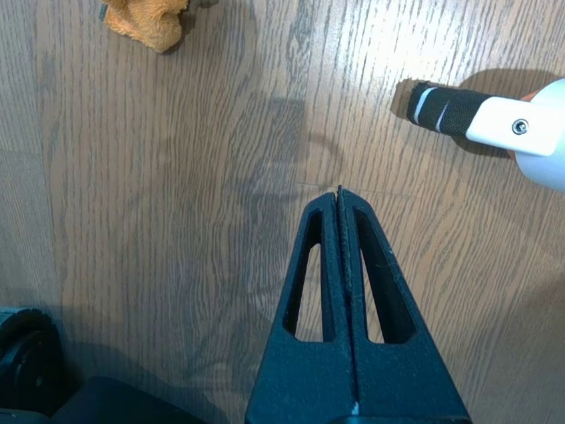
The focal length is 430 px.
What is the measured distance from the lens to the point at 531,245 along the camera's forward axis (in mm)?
429

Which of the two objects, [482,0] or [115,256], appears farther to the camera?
[115,256]

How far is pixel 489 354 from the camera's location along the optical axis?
47.7 cm

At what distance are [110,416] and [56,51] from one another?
0.358 m

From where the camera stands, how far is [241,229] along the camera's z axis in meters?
0.441

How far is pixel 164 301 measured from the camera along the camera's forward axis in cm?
47.7

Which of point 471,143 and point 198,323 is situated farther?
point 198,323

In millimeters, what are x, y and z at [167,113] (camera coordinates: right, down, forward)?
(-109, -93, 407)

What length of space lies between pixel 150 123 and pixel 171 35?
9.0 cm

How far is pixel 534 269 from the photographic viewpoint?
1.434ft

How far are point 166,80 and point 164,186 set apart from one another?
102 millimetres

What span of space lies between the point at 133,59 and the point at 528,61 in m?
0.353

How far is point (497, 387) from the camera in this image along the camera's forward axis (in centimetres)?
49.1

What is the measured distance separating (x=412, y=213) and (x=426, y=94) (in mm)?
135

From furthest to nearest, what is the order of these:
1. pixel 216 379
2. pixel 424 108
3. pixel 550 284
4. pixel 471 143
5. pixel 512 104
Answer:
pixel 216 379, pixel 550 284, pixel 471 143, pixel 424 108, pixel 512 104

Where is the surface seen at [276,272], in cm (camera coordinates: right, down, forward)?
(-0.9, 6.3, 45.6)

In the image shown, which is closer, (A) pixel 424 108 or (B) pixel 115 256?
(A) pixel 424 108

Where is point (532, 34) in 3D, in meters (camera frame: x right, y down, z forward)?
(0.216, -0.155, 0.363)

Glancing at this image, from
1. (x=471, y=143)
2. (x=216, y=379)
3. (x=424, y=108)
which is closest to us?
(x=424, y=108)

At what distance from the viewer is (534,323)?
18.07 inches

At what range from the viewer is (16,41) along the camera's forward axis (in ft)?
1.294

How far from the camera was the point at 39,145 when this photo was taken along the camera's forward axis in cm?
42.7

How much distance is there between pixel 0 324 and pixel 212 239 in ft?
0.715
